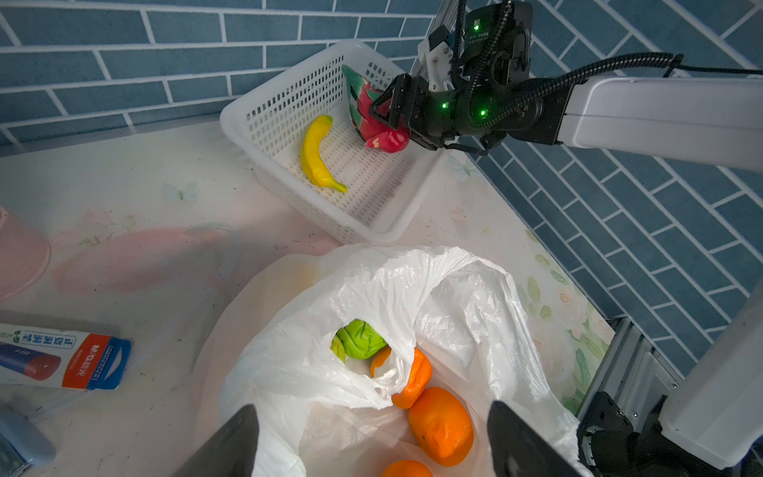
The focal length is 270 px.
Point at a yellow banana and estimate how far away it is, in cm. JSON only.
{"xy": [316, 156], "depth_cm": 43.6}
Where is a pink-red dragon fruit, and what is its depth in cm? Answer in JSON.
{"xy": [372, 124], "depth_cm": 41.2}
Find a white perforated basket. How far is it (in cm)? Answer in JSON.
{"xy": [264, 111], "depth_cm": 37.8}
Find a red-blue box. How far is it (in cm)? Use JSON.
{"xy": [82, 363], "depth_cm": 25.8}
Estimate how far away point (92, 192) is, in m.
0.34
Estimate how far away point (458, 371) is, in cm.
29.3
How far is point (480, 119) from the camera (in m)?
0.31
